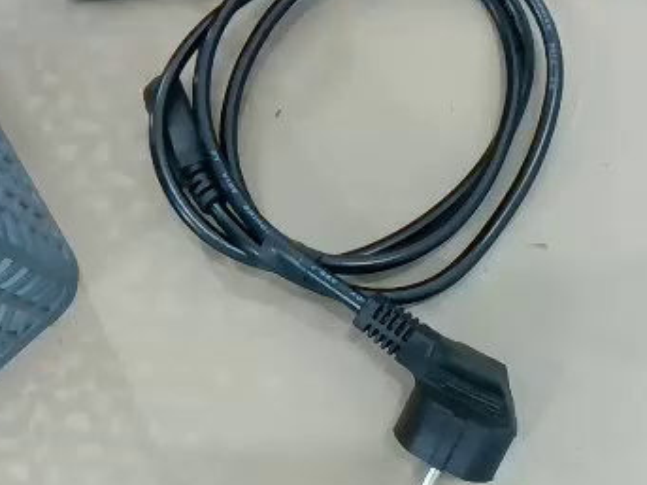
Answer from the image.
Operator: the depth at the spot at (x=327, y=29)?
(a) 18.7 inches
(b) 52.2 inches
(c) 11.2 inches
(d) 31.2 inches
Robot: c
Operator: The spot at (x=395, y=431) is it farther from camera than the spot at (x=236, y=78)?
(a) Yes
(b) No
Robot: b
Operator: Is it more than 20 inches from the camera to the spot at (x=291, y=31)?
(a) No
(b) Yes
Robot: a
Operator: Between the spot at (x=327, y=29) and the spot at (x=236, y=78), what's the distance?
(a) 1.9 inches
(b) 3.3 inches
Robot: a
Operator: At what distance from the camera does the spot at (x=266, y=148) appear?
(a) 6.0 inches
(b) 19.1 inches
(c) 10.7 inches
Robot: c
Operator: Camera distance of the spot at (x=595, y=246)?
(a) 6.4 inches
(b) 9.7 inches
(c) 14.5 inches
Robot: b
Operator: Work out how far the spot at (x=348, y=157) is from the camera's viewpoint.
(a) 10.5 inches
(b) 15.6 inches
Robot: a
